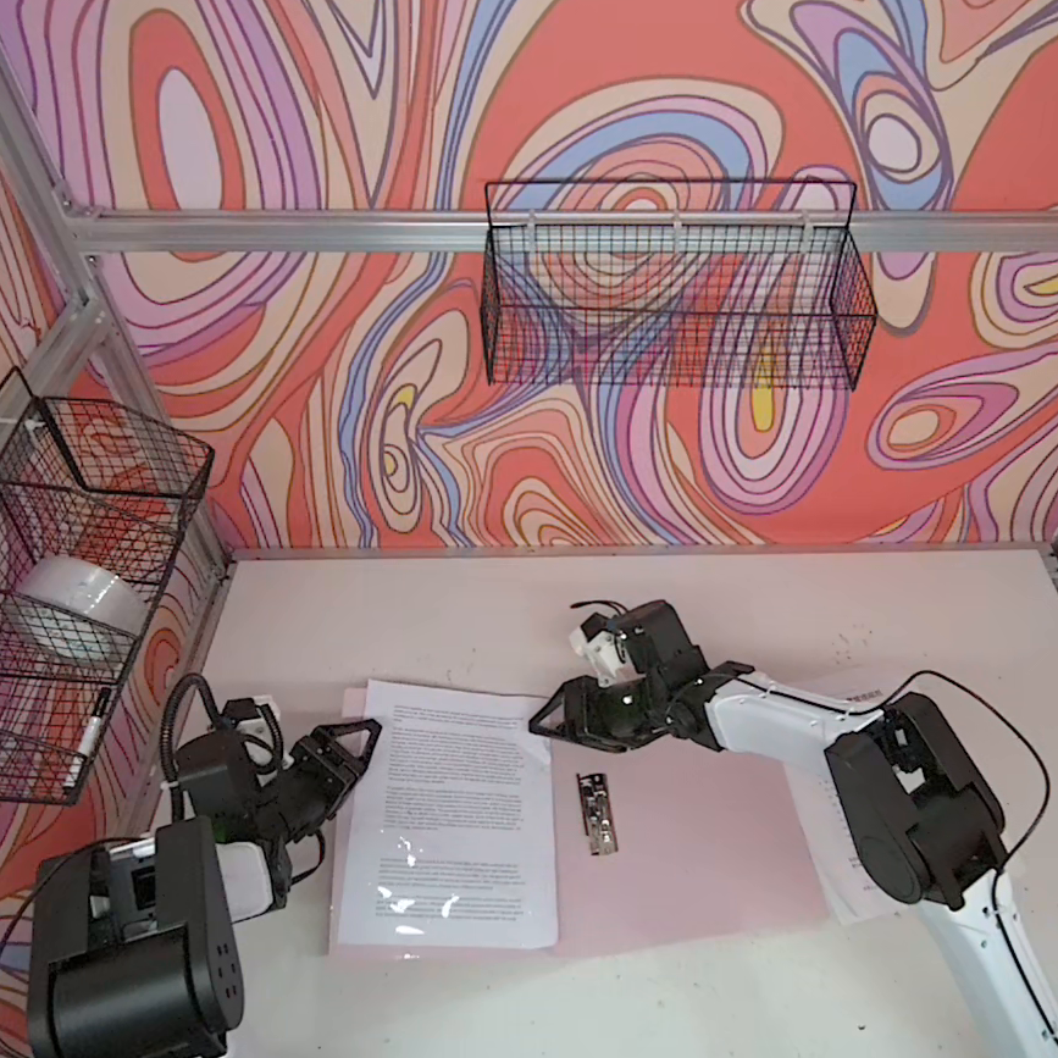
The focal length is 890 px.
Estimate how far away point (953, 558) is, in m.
1.285
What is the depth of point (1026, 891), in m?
0.927
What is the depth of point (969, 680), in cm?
109.8
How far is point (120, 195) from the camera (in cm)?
90.3
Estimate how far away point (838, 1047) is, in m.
0.831
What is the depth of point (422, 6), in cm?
80.3
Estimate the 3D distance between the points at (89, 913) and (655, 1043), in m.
0.532
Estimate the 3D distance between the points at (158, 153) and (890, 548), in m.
1.001
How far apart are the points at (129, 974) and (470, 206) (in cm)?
78.6
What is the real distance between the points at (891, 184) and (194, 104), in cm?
69.0
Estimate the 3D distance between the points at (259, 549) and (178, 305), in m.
0.364
